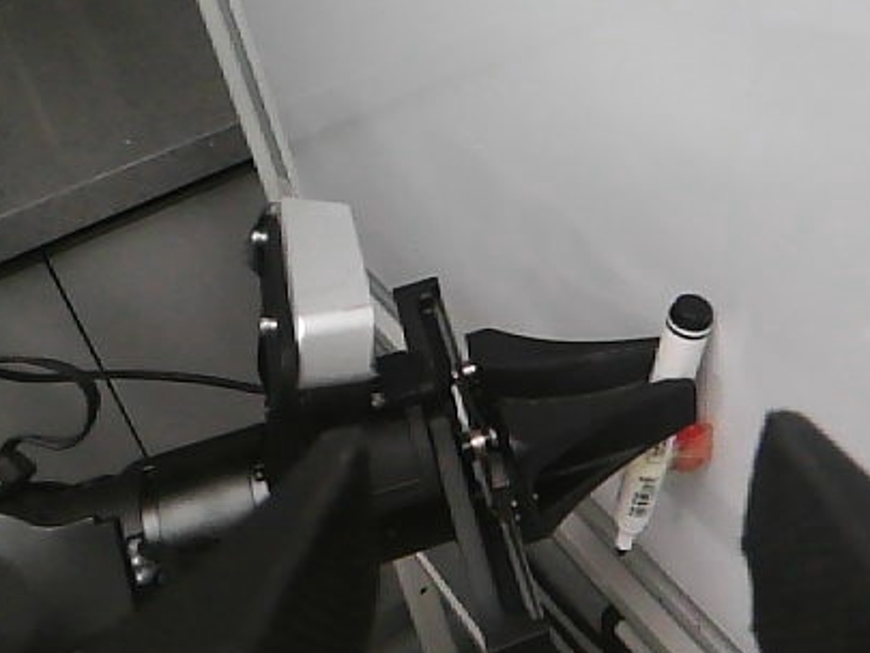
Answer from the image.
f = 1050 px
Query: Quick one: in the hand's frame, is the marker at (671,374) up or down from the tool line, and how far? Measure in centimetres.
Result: 10.5 cm down
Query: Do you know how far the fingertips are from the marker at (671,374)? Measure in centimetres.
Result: about 24.1 cm
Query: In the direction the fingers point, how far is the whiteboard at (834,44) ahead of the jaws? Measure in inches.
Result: about 6.3 in
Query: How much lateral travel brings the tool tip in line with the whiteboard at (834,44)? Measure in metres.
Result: 0.069 m to the right
